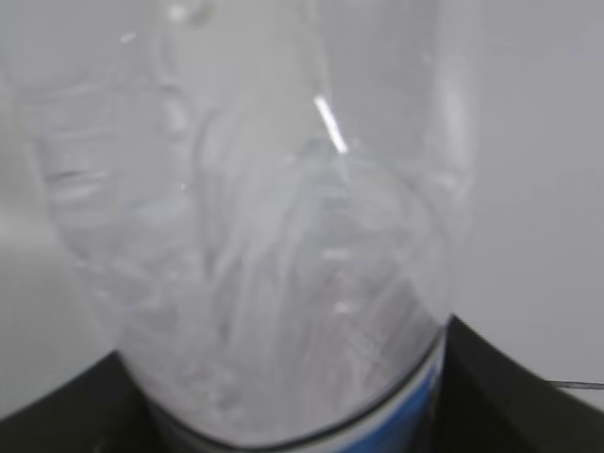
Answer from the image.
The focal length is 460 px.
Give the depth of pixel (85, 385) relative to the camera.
75 millimeters.
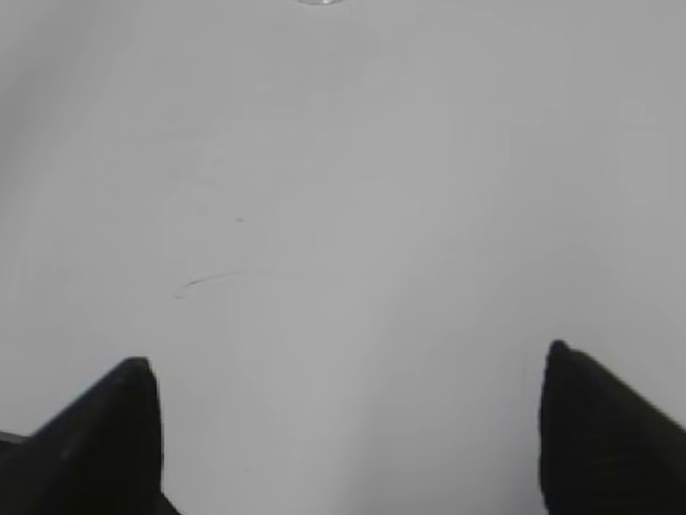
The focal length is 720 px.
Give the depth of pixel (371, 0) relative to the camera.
503 millimeters.
